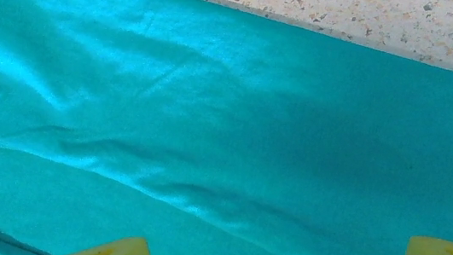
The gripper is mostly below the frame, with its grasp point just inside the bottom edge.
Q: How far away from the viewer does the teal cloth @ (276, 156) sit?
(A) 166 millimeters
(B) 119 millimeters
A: A
